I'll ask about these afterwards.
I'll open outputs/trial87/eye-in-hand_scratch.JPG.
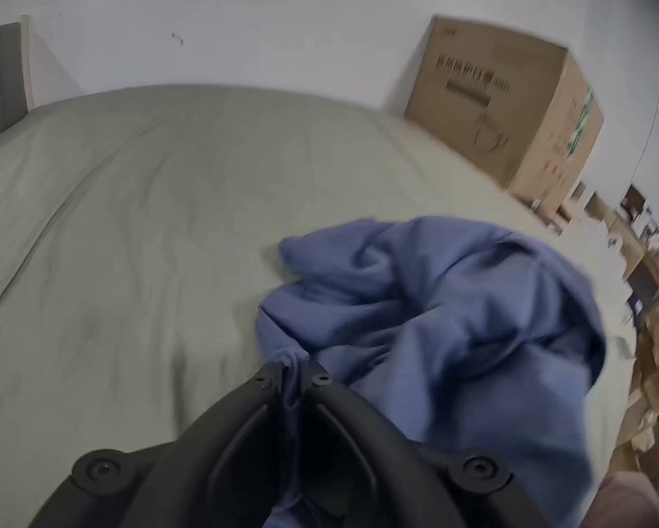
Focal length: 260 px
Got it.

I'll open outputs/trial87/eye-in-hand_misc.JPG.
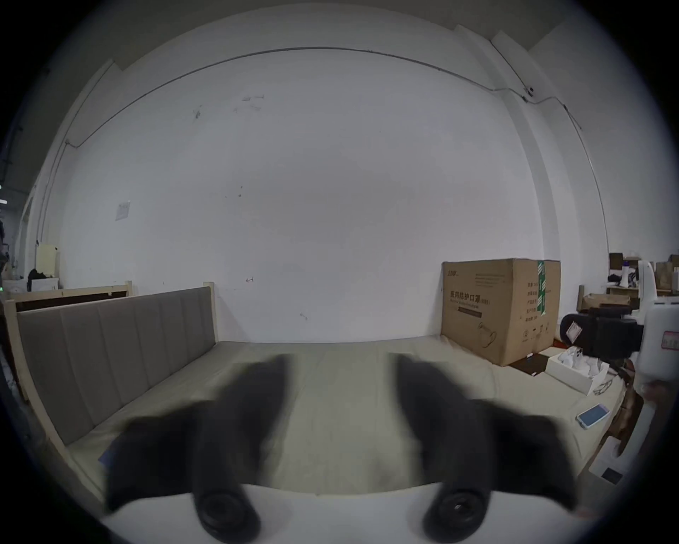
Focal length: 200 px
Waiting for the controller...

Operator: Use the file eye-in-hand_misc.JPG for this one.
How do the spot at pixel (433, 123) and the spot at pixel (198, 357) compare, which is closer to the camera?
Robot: spot at pixel (198, 357)
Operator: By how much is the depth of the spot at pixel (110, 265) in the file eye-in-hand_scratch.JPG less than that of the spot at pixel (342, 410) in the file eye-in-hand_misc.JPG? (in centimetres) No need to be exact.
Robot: 40
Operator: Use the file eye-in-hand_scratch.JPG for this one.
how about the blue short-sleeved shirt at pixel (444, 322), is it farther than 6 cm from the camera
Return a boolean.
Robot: True
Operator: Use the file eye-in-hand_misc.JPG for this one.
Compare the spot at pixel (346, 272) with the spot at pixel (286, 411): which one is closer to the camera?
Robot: spot at pixel (286, 411)
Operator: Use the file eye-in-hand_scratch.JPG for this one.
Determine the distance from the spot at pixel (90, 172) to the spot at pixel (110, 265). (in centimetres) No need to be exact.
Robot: 16
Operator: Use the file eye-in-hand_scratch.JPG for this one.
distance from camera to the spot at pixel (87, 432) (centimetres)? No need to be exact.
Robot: 7
